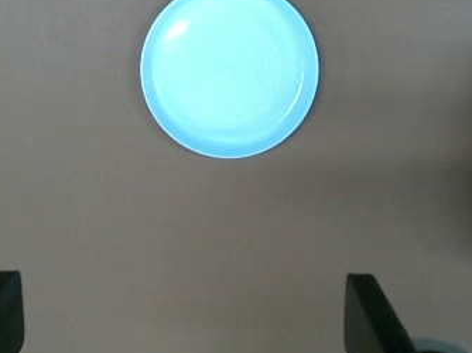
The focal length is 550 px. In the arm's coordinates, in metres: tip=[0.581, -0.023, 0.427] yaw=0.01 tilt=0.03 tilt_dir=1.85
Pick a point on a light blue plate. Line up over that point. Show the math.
Light blue plate: pixel (231, 69)
Where the gripper would land: (212, 133)
Offset right in the image ≈ 0.021 m
Offset up in the image ≈ 0.068 m
Image right, in the arm's axes = (cos(yaw), sin(yaw)) = (cos(0.01), sin(0.01)) = (1.000, 0.010)
Image up, in the arm's axes = (-sin(yaw), cos(yaw)) = (-0.010, 1.000)
Move = offset right * image right + offset up * image up = 0.021 * (1.000, 0.010) + 0.068 * (-0.010, 1.000) = (0.020, 0.068) m
New position = tip + move = (0.581, -0.023) + (0.020, 0.068) = (0.601, 0.045) m
Distance to move = sqrt(0.020^2 + 0.068^2) = 0.071 m
Lined up to begin with (within 0.02 m)? 0.071 >= 0.02, so no
